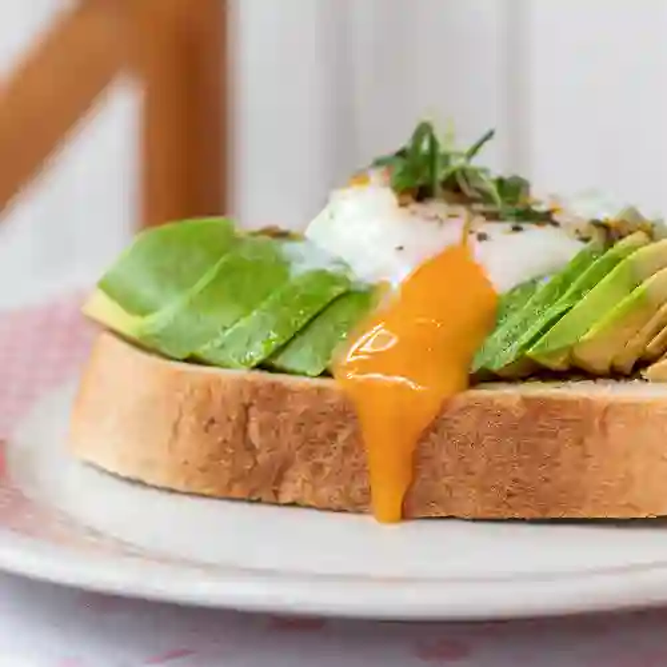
Operator: For this image, determine the depth of the point at (x=456, y=296). Round it. Say it as you would aloud.
Robot: thirty-eight centimetres
Operator: Distance of the runny egg yolk at (x=414, y=364) from the lens? Round it. Say it as you would aloud.
Robot: thirty-seven centimetres
Operator: Estimate the camera's range to the microgreen garnish. Round it. Say it as you would aloud.
Robot: forty-three centimetres
Operator: Please report the distance between the lens and the egg white. Round it. Say it as you would aloud.
Robot: forty-one centimetres
Operator: How far off is the sliced avocado at (x=275, y=319) from whoever took this picture? Round it. Say it as you would aloud.
Robot: thirty-eight centimetres
Operator: Work out how far the runny egg yolk at (x=414, y=364) is from the point at (x=456, y=296). Round it. Say it as you would aloud.
Robot: two centimetres
